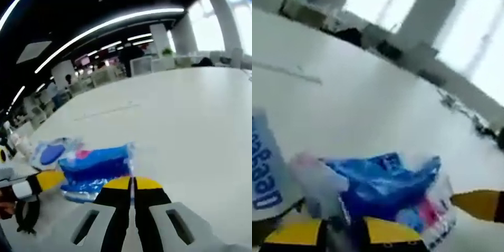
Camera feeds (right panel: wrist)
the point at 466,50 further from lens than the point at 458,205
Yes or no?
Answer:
yes
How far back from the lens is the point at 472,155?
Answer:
51.5 centimeters
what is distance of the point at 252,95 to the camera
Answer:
22.2 centimeters
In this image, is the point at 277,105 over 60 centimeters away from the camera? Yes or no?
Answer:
no
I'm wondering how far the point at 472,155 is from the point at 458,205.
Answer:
34.6 centimeters
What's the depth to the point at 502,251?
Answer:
23.2 centimeters
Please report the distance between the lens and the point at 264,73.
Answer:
28.5 centimeters
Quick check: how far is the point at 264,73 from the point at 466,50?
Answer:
253.8 centimeters
